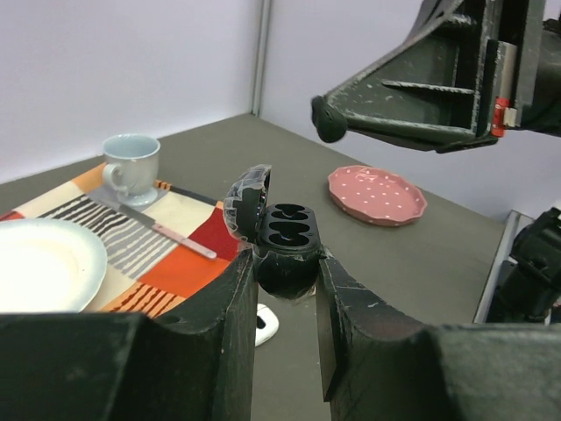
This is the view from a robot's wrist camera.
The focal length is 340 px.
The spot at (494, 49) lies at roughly 6.8 in from the camera.
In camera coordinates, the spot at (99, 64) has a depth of 24.9 in.
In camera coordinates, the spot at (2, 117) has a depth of 21.6 in.
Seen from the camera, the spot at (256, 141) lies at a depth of 33.1 in.
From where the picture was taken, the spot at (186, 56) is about 30.5 in away.
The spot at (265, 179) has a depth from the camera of 4.8 in.
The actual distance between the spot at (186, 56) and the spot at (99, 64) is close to 8.0 in.
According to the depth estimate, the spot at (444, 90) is 7.1 in from the camera.
